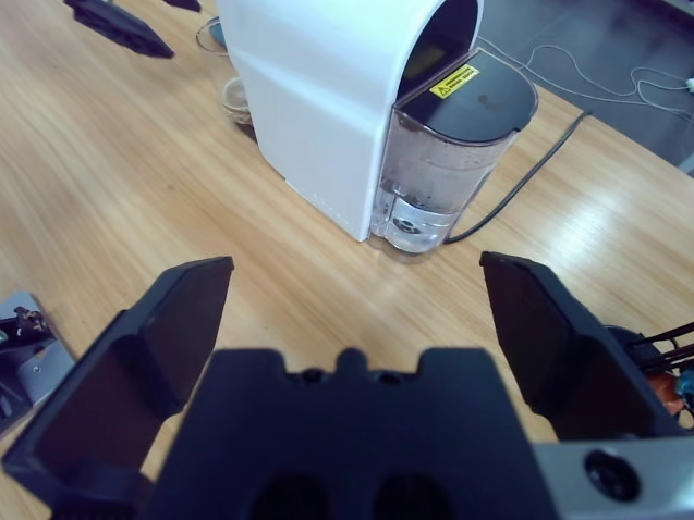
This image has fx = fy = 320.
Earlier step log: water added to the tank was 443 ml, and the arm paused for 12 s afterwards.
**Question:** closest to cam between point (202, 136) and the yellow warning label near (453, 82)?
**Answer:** yellow warning label near (453, 82)

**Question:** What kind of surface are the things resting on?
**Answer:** They are resting on a light brown tabletop with a wood-grain look.

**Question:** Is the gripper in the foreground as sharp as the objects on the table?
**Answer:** No, the nearest part of the gripper looks blurrier than the objects on the table.

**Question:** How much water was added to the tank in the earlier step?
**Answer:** 443 ml

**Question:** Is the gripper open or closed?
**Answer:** The gripper is open, with its two fingers spread wide apart.

